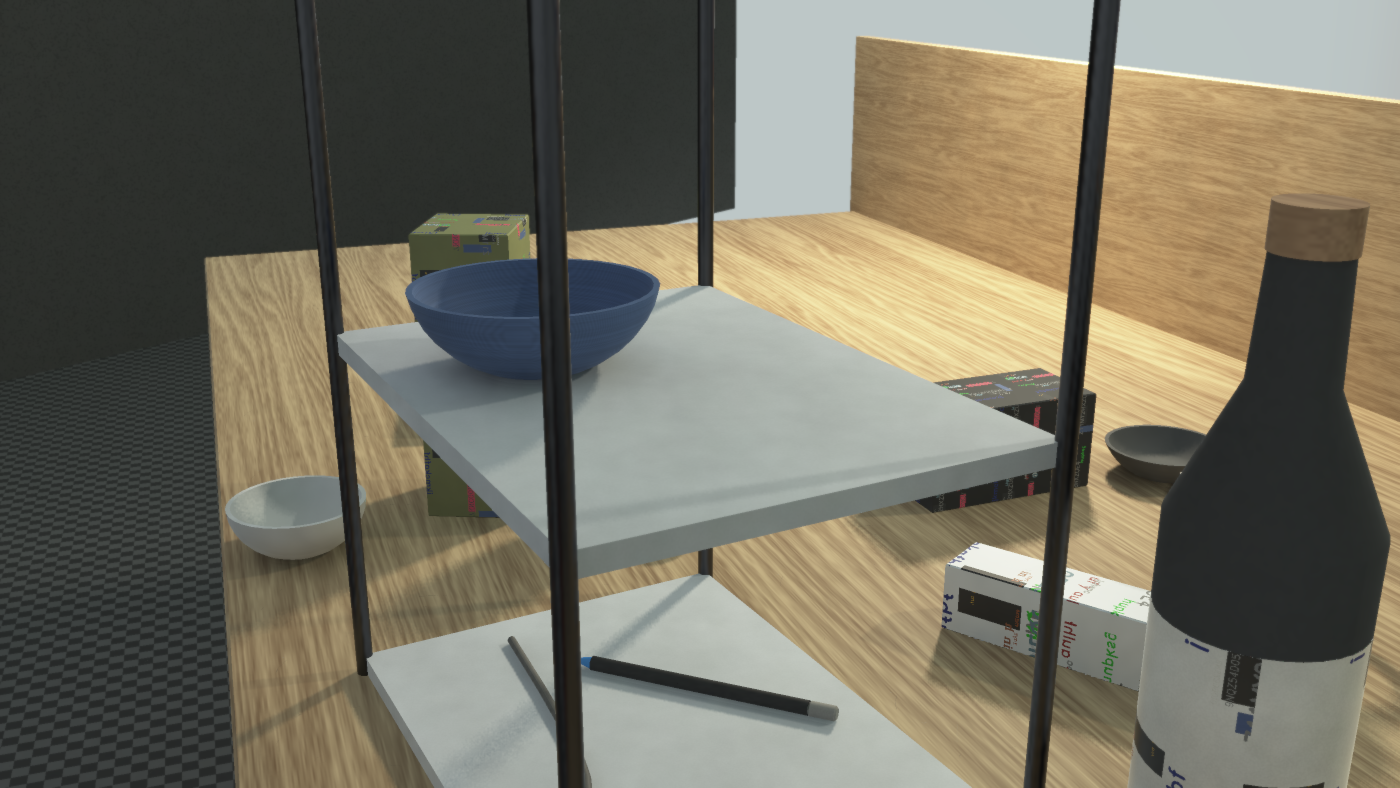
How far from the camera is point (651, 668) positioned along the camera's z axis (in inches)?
27.65

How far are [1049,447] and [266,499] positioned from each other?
0.585 meters

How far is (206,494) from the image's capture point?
9.987ft

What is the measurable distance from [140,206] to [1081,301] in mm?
4067

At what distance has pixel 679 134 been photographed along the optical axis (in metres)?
6.011

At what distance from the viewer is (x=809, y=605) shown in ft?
2.656

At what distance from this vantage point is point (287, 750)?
0.663 m

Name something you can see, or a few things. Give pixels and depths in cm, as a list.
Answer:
- bowl (1154, 450): 104.1 cm

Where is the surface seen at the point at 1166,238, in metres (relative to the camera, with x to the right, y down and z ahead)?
(0.486, -0.162, 1.376)

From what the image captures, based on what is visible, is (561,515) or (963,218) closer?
(561,515)

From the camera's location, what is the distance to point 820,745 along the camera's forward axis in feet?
2.126

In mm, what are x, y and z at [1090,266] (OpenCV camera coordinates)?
(147, -48, 497)

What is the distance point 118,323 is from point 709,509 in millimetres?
4064

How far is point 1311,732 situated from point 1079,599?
10.54 inches

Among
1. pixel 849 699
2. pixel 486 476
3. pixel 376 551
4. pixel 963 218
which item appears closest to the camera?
pixel 486 476

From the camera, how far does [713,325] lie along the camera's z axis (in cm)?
68.6

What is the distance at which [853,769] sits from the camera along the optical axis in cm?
62.9
